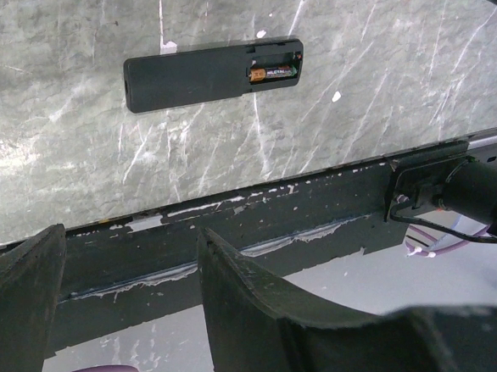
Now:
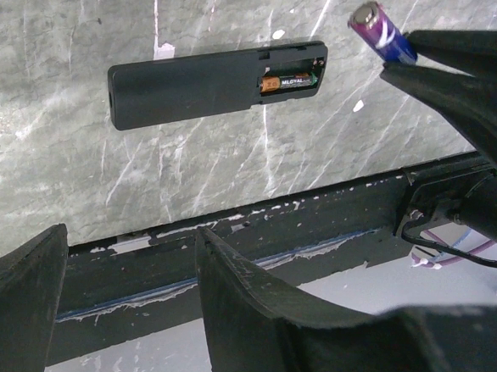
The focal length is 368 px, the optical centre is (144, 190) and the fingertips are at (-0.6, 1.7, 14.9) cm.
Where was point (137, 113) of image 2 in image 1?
[148, 97]
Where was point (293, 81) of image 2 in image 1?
[277, 72]
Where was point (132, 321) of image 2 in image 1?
[148, 301]
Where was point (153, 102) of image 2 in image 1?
[161, 88]
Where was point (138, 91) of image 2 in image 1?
[148, 78]
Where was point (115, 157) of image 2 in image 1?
[130, 139]
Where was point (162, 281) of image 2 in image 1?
[174, 261]
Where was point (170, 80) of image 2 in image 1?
[174, 69]
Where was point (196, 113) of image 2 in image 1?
[197, 98]
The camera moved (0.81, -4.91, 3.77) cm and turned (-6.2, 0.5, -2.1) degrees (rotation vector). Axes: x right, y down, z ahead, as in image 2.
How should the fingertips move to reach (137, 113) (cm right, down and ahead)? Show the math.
In image 1: (148, 97)
Lens distortion: small
Corrected for the turn = (148, 97) rotated by (6.2, -0.5, 2.1) degrees = (149, 53)
Disparity in y = 53 - 113 = -60 px
Pixels from centre = 53 - 190 = -137 px
Depth = (focal length · move down - pixels from centre · move ahead) / disparity = (368 · (-4.91) - (-137) · 3.77) / (-60) = (-1806.88 - (-516.49)) / (-60) = -1290.39 / (-60) = 21.5 cm
Right of the camera = (x - centre x) · depth / focal length = (137 - 144) · 21.5 / 368 = -0.4 cm
Down from the camera = (y - centre y) · depth / focal length = (113 - 190) · 21.5 / 368 = -4.5 cm
From the fingertips = (right, down, depth) - fingertips = (-0.4, -4.5, 21.5) - (-0.6, 1.7, 14.9) = (0.2, -6.2, 6.6) cm
Is that point where the fingertips would close? no
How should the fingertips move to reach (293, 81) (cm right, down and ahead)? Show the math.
In image 1: (277, 72)
Lens distortion: small
Corrected for the turn = (277, 72) rotated by (6.2, -0.5, 2.1) degrees = (284, 32)
Disparity in y = 32 - 81 = -49 px
Pixels from centre = 32 - 190 = -158 px
Depth = (focal length · move down - pixels from centre · move ahead) / disparity = (368 · (-4.91) - (-158) · 3.77) / (-49) = (-1806.88 - (-595.66)) / (-49) = -1211.22 / (-49) = 24.7 cm
Right of the camera = (x - centre x) · depth / focal length = (293 - 144) · 24.7 / 368 = 10.0 cm
Down from the camera = (y - centre y) · depth / focal length = (81 - 190) · 24.7 / 368 = -7.3 cm
From the fingertips = (right, down, depth) - fingertips = (10.0, -7.3, 24.7) - (-0.6, 1.7, 14.9) = (10.6, -9.0, 9.8) cm
Is that point where the fingertips would close? no
